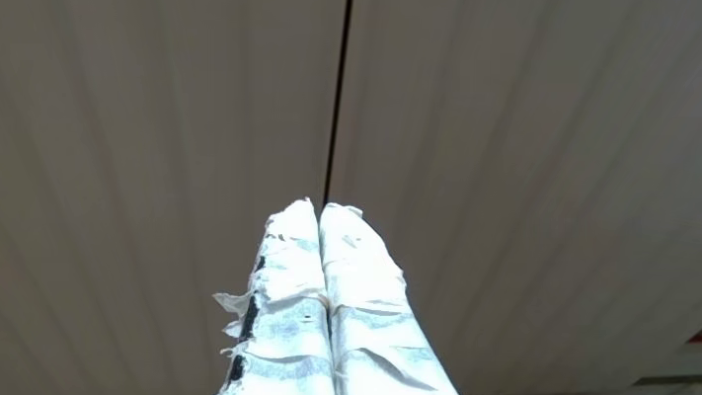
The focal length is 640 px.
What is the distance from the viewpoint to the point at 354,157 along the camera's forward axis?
0.416m

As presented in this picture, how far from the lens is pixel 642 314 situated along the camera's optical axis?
25.93 inches

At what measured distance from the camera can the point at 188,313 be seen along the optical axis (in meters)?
0.554

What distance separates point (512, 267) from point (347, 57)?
0.278m

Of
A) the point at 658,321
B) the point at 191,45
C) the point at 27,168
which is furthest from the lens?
the point at 658,321

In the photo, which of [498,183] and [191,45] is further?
[498,183]

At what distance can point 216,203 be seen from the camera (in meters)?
0.433

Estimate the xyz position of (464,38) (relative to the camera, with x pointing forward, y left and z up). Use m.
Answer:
(0.354, -0.057, 0.082)

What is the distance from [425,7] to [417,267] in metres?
0.252

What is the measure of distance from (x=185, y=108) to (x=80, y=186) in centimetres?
10.1

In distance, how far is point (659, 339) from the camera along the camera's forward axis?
714mm

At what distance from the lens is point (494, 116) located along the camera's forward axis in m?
0.405

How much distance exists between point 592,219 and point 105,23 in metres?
0.375

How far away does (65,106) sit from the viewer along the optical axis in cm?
34.8

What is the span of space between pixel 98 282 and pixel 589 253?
402 mm

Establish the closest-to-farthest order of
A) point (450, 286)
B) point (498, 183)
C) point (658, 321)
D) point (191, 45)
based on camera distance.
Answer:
1. point (191, 45)
2. point (498, 183)
3. point (450, 286)
4. point (658, 321)

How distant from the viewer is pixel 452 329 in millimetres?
642

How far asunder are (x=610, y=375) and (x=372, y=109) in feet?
1.866

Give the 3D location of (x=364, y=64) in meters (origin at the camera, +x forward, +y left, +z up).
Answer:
(0.357, -0.006, 0.070)

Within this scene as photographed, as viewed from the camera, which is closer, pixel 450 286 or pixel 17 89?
pixel 17 89

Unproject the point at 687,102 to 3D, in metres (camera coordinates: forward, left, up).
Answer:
(0.418, -0.198, 0.055)

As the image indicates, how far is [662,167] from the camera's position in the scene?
0.468 m

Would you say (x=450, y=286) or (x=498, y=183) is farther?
(x=450, y=286)
